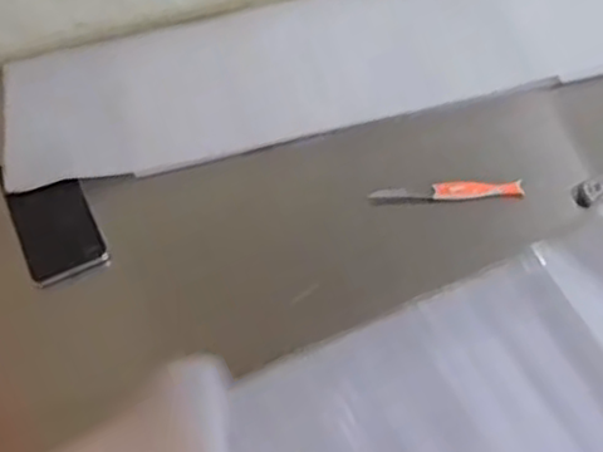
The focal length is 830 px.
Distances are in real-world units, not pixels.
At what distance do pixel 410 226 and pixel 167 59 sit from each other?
0.346m

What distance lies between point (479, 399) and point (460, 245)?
16.7 cm

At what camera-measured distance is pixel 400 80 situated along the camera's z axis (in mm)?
896

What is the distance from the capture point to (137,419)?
0.567m

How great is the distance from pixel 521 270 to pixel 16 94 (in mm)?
563

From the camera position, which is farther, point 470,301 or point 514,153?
point 514,153

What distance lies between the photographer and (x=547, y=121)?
33.40 inches

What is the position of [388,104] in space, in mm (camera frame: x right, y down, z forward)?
(93, -129, 885)

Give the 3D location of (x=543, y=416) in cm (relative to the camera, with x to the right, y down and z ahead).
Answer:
(19.1, 15.1, 65.8)

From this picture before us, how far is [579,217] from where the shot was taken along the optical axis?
0.772 metres

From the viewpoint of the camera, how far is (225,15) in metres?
1.021

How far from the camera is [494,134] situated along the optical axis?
0.844 metres

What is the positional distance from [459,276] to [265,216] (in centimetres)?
19.8

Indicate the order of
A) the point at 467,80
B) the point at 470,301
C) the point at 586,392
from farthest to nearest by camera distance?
the point at 467,80 > the point at 470,301 > the point at 586,392

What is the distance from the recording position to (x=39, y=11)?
95.8cm

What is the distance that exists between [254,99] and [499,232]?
30.0 cm

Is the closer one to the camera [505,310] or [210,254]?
[505,310]

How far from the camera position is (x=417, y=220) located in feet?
2.636

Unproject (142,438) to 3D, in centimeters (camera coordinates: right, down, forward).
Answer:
(-10.8, 14.4, 56.1)

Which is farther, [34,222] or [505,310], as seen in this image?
[34,222]

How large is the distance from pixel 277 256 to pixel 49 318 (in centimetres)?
22.1

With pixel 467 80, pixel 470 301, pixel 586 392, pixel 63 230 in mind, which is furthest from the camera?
pixel 467 80

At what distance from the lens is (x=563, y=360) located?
26.97 inches
